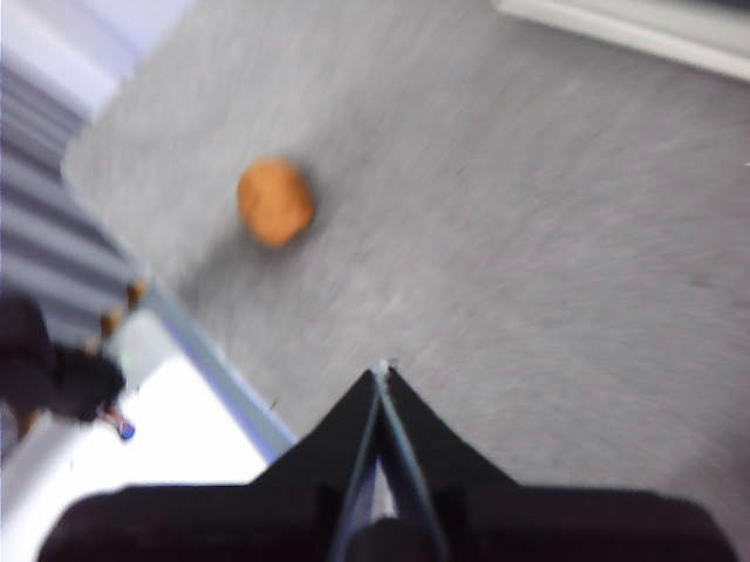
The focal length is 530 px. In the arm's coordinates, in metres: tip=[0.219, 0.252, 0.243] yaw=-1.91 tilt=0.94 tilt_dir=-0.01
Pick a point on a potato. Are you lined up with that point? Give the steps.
Potato: at (275, 201)
Going straight down, the gripper lands at: (532, 490)
Offset right in the image ~ -0.183 m
Offset up in the image ~ 0.234 m
Image right, in the arm's axes = (cos(yaw), sin(yaw)) = (cos(-1.91), sin(-1.91)) = (-0.333, -0.943)
Image up, in the arm's axes = (-sin(yaw), cos(yaw)) = (0.943, -0.333)
Move = offset right * image right + offset up * image up = -0.183 * (-0.333, -0.943) + 0.234 * (0.943, -0.333) = (0.282, 0.095) m
New position = tip + move = (0.219, 0.252) + (0.282, 0.095) = (0.501, 0.347) m
Length of the move = sqrt(0.282**2 + 0.095**2) = 0.298 m
Lined up (within 0.02 m)? 0.298 >= 0.02, so no
